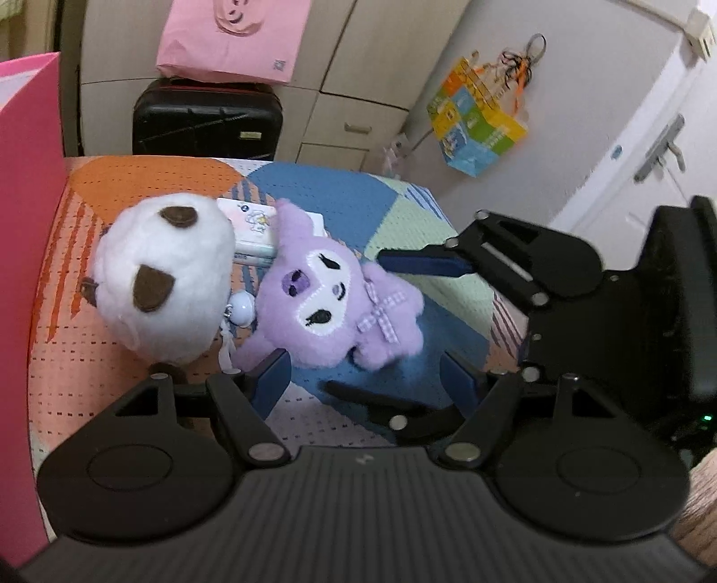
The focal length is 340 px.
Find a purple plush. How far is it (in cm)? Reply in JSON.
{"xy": [322, 306], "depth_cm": 16.9}
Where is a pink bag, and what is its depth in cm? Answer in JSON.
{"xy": [213, 41], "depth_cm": 52.3}
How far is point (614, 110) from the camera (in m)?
0.464
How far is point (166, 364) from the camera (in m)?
0.131
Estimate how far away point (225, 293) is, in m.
0.150
